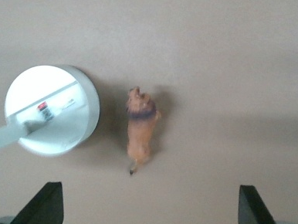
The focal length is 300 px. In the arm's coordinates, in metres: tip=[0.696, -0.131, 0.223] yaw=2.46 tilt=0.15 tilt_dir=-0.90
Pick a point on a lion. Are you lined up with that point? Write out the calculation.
Lion: pixel (141, 129)
Going straight down, the gripper lands at: (188, 126)
Error right in the image ≈ -0.050 m
Error up in the image ≈ 0.006 m
Image right, in the arm's axes = (cos(yaw), sin(yaw)) = (cos(2.46), sin(2.46)) = (-0.777, 0.630)
Image up, in the arm's axes = (-sin(yaw), cos(yaw)) = (-0.630, -0.777)
Move = error right · image right + error up · image up = -0.050 · (-0.777, 0.630) + 0.006 · (-0.630, -0.777) = (0.035, -0.036) m
Goal = tip + move = (0.696, -0.131) + (0.035, -0.036) = (0.731, -0.167) m
Length of the move = √(0.035² + (-0.036)²) = 0.050 m
Lined up (within 0.02 m)? 0.050 ≥ 0.02, so no
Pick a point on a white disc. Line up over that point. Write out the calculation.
White disc: pixel (53, 111)
Going straight down, the gripper lands at: (188, 126)
Error right in the image ≈ -0.167 m
Error up in the image ≈ 0.024 m
Image right, in the arm's axes = (cos(yaw), sin(yaw)) = (cos(2.46), sin(2.46)) = (-0.777, 0.630)
Image up, in the arm's axes = (-sin(yaw), cos(yaw)) = (-0.630, -0.777)
Move = error right · image right + error up · image up = -0.167 · (-0.777, 0.630) + 0.024 · (-0.630, -0.777) = (0.115, -0.124) m
Goal = tip + move = (0.696, -0.131) + (0.115, -0.124) = (0.811, -0.255) m
Length of the move = √(0.115² + (-0.124)²) = 0.169 m
Lined up before the move (within 0.02 m)? 0.169 ≥ 0.02, so no
